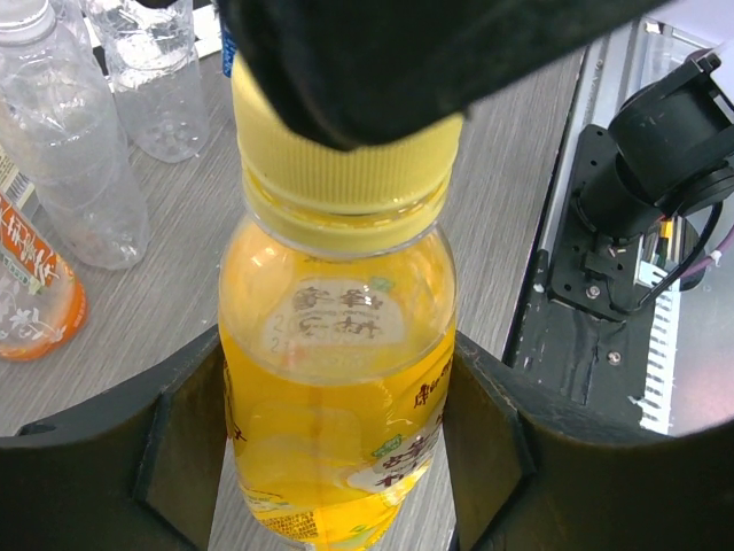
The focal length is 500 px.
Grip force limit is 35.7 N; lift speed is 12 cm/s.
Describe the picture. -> A black gripper holds a yellow-capped bottle with a yellow label above a gray wood-grain surface, with clear plastic bottles on the left and a black mechanical device on the right.
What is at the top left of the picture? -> Clear plastic bottles
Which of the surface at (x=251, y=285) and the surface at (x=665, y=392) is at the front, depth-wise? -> The surface at (x=251, y=285).
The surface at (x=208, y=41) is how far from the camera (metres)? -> Around 0.45 m.
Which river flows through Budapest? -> The Danube
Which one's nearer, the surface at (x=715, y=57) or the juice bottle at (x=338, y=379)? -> The juice bottle at (x=338, y=379).
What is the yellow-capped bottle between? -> The yellow-capped bottle is between the black gripper fingers.
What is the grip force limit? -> 35.7 N
